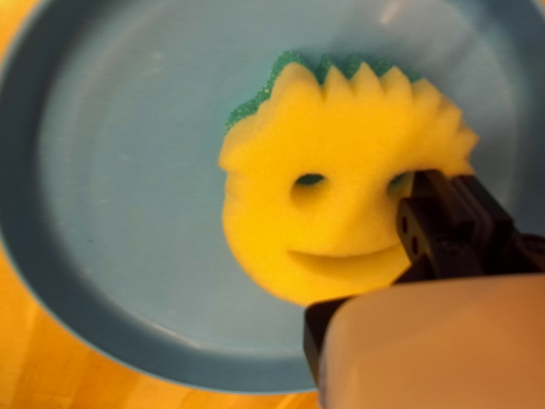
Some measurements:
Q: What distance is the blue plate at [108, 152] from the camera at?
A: 17.1 cm
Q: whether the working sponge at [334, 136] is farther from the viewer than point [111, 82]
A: no
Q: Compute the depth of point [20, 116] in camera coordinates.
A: 14.7 cm
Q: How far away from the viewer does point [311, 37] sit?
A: 15.2 cm
